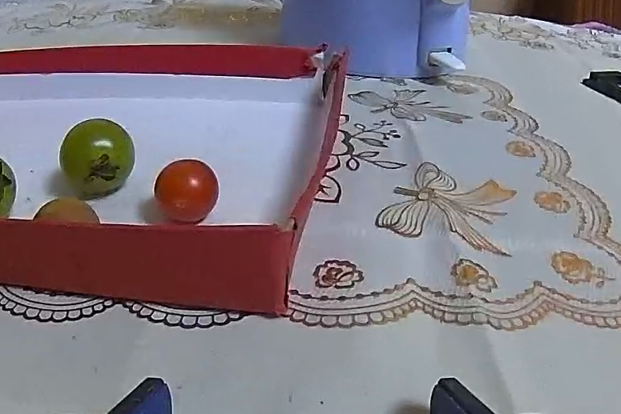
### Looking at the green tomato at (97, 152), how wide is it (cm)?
about 3.4 centimeters

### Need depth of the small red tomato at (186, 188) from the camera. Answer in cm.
about 23.3 centimeters

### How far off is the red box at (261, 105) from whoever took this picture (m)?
about 0.345 meters

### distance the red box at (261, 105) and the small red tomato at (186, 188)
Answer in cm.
about 12.9 centimeters

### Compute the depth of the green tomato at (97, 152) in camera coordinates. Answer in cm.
about 24.8 centimeters

